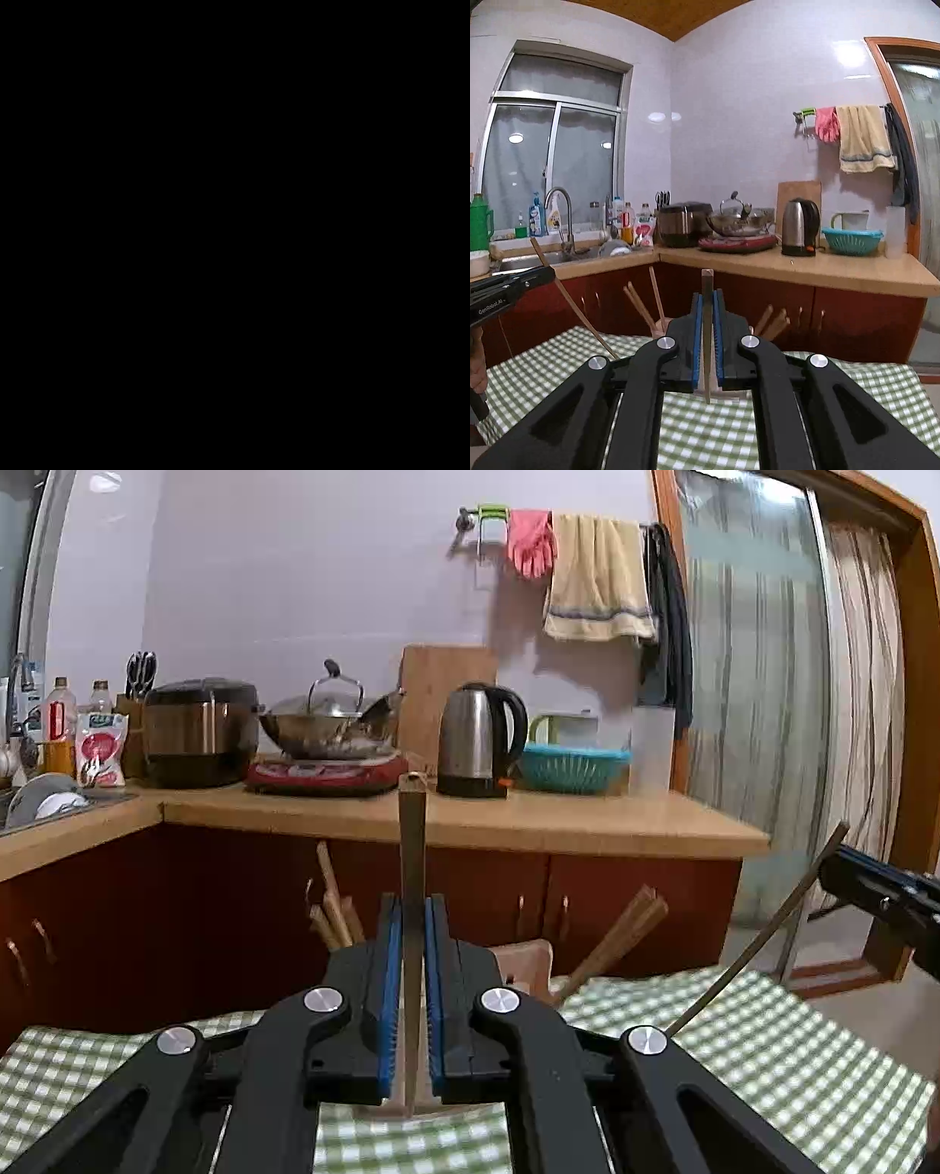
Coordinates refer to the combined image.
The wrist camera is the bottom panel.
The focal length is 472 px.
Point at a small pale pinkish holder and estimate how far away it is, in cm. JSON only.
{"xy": [525, 960], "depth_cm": 41.9}
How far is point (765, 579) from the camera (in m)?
1.267
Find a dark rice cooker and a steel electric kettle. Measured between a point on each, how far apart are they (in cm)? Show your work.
Dark rice cooker: at (200, 730), depth ≈ 94.0 cm
Steel electric kettle: at (478, 739), depth ≈ 92.8 cm
Gap across the image ≈ 59.2 cm
Depth gap = 94.0 - 92.8 = 1.2 cm
Straight-line distance = sqrt(gap across the image^2 + depth gap^2) = sqrt(59.2^2 + 1.2^2) = 59.2 cm
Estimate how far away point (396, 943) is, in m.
0.091
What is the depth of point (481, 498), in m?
1.169
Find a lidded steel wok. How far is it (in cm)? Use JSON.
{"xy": [330, 730], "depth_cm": 94.3}
